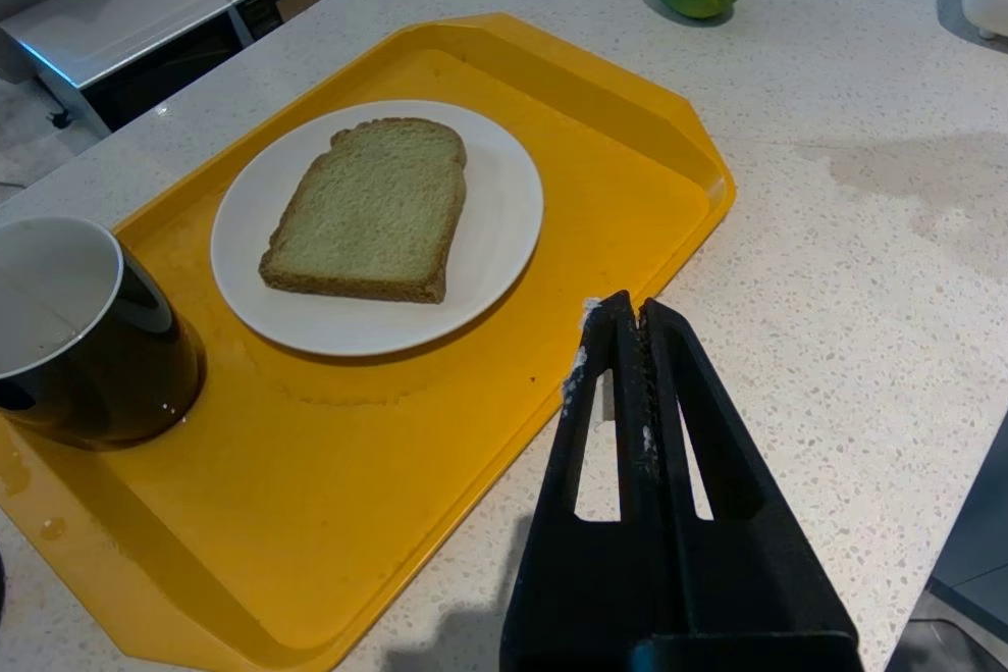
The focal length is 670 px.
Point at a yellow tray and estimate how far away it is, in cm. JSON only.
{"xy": [350, 461], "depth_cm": 34.6}
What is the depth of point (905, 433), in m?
0.351
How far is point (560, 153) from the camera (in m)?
0.463
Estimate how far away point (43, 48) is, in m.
1.428
